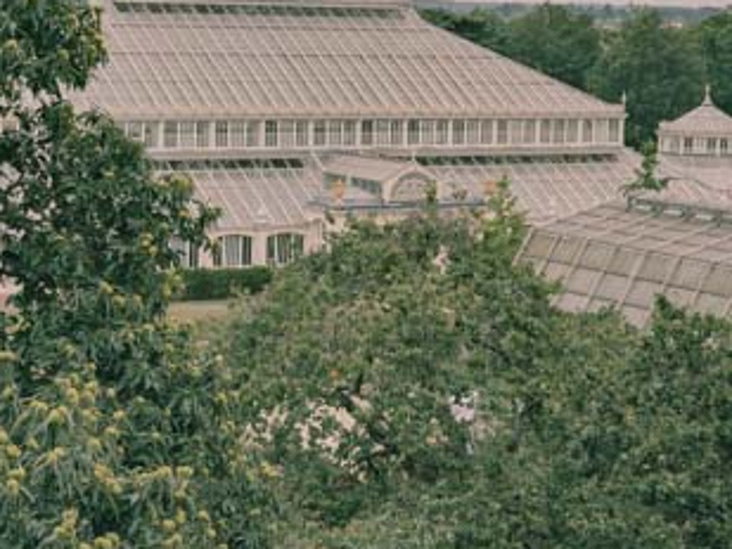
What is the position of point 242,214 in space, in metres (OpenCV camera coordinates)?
(-5.47, -2.72, 75.19)

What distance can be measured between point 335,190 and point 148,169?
189 ft

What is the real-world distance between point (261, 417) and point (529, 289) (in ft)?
17.8

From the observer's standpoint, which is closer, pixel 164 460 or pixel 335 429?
pixel 164 460

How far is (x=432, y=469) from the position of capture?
26.8 m

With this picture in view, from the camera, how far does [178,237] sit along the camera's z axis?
1626 centimetres

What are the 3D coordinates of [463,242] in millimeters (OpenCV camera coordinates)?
(1798, -592, 30774)

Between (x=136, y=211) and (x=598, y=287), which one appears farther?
(x=598, y=287)

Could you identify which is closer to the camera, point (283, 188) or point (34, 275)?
point (34, 275)

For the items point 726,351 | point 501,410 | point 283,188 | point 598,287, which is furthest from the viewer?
point 283,188

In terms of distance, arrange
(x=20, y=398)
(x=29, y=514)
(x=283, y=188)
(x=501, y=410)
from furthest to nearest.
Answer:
(x=283, y=188) > (x=501, y=410) > (x=20, y=398) > (x=29, y=514)

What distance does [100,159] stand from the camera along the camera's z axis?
15455 mm

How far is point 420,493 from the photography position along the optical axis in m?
25.3

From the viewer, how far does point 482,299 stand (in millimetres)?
27920

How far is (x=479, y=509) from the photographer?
22.2 m

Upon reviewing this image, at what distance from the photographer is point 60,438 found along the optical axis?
11889 millimetres

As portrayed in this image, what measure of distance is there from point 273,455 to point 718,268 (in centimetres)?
1406

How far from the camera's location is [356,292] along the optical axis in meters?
30.9

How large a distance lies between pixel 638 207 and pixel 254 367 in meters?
17.1

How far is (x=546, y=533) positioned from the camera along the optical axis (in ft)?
70.7

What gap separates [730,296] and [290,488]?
13498 millimetres

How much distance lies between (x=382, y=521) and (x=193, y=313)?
3995cm

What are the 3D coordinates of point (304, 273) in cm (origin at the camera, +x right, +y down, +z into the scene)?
(-118, -3, 3261)
